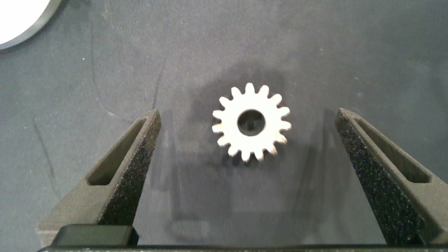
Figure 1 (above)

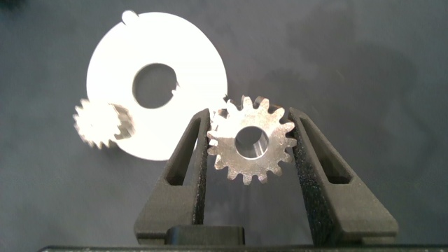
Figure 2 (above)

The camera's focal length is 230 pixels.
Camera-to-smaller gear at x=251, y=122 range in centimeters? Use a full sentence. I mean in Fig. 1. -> The depth of the smaller gear at x=251, y=122 is 14.1 centimeters.
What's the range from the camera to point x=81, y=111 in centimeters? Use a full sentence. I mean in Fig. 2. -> Relative to the camera, point x=81, y=111 sits at a depth of 20.1 centimeters.
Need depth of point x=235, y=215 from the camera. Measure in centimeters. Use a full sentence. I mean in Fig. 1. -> The range from the camera to point x=235, y=215 is 15.6 centimeters.
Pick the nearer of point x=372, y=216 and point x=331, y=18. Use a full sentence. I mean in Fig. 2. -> Depth-wise, of point x=372, y=216 and point x=331, y=18, the nearer is point x=372, y=216.
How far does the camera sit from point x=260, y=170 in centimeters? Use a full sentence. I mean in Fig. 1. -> Point x=260, y=170 sits 15.1 centimeters from the camera.
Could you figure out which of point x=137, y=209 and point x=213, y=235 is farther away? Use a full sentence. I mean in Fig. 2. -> For point x=137, y=209 versus point x=213, y=235, the deeper object is point x=137, y=209.
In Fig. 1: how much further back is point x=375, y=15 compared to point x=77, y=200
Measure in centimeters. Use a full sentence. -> Behind point x=77, y=200, at a greater camera distance, sits point x=375, y=15, by 6.3 centimeters.
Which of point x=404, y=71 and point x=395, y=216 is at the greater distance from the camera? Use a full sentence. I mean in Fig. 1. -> Of the pair point x=404, y=71 and point x=395, y=216, the one farther out is point x=404, y=71.
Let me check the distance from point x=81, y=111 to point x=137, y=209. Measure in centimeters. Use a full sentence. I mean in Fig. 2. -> A string stretched from point x=81, y=111 to point x=137, y=209 would measure 11.0 centimeters.
